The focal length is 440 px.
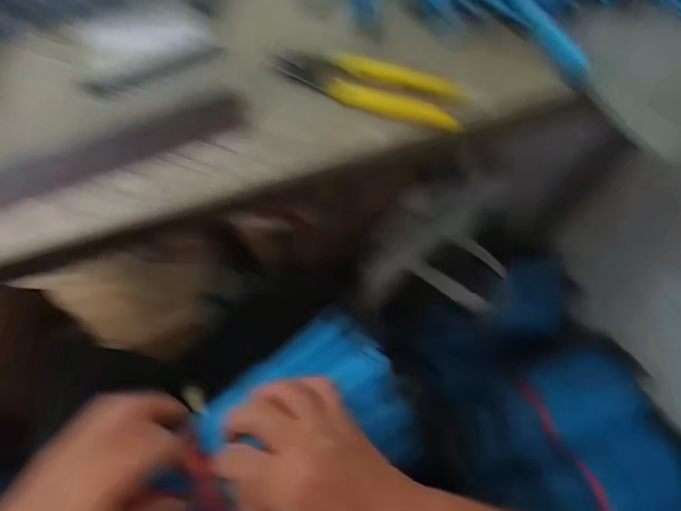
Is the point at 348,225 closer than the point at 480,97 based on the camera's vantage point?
No

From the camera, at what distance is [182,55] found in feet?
1.284

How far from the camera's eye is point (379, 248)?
72.9 centimetres

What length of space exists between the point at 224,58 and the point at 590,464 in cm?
70.0

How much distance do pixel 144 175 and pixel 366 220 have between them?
449mm

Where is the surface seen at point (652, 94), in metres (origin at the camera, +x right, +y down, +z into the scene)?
(0.312, -0.162, 0.467)

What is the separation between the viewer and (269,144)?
0.373 metres

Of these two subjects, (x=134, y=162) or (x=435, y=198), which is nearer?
(x=134, y=162)

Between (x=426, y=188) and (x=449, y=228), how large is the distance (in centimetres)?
7.7

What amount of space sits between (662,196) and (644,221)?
0.141 ft

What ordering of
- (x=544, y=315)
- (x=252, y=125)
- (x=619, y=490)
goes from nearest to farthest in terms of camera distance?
(x=252, y=125) < (x=619, y=490) < (x=544, y=315)

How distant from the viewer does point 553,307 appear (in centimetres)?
79.7

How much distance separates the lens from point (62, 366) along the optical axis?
89.1cm

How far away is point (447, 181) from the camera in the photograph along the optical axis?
0.714 m

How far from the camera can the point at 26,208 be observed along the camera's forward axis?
0.313 m

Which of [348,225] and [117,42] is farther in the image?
[348,225]

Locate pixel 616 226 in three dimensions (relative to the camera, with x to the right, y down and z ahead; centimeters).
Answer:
(40.3, -4.3, 67.8)

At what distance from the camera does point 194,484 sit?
12.38 inches

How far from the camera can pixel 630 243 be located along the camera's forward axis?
26.66 inches

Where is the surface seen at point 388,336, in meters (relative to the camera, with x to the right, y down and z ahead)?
(0.075, 0.128, 0.701)

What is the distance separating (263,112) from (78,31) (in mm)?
194

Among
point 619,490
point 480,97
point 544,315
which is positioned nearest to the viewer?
point 480,97

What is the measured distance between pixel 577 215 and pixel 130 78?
2.206 feet
